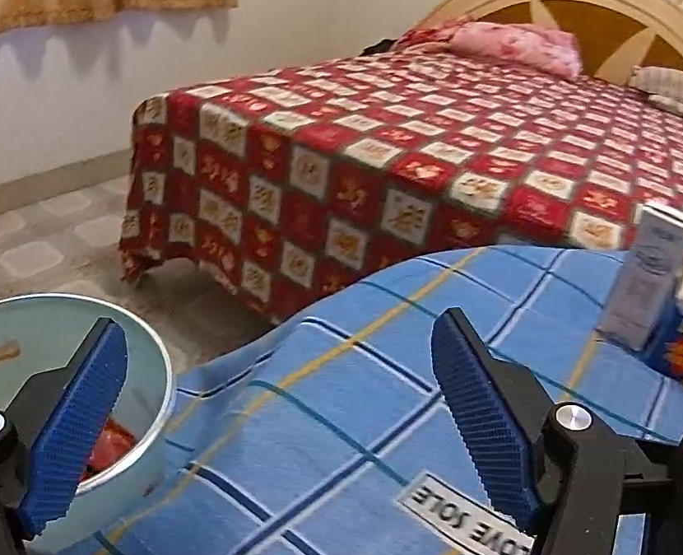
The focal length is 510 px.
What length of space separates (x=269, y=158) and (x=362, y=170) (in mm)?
201

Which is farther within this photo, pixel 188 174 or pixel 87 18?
pixel 87 18

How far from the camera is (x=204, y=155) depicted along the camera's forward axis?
101.2cm

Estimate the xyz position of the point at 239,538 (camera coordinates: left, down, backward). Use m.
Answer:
(0.048, 0.139, -0.238)

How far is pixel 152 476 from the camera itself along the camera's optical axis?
306 millimetres

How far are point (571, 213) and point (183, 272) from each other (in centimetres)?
110.9

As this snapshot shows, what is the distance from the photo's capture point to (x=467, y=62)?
1891 mm

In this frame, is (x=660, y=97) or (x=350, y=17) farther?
(x=350, y=17)

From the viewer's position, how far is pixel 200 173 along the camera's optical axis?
1.041m

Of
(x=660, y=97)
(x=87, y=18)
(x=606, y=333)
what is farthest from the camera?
(x=660, y=97)

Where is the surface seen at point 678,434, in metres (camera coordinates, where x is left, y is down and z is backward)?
(-0.273, 0.138, -0.331)

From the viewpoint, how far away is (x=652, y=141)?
1.217 metres

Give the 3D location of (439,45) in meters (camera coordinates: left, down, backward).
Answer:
(-0.459, -1.005, -2.063)

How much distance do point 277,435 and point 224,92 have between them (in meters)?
0.917

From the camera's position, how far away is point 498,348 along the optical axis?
0.405m

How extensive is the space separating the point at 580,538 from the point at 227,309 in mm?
1327

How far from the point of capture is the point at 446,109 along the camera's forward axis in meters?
1.140

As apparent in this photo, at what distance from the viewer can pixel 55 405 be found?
0.079m

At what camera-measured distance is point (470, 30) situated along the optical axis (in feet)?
6.593

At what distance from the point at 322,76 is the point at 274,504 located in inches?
48.89

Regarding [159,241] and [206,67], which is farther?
[206,67]

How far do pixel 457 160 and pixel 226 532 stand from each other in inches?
27.70

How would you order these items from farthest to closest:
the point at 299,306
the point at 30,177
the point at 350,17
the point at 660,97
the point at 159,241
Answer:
the point at 350,17
the point at 660,97
the point at 30,177
the point at 159,241
the point at 299,306
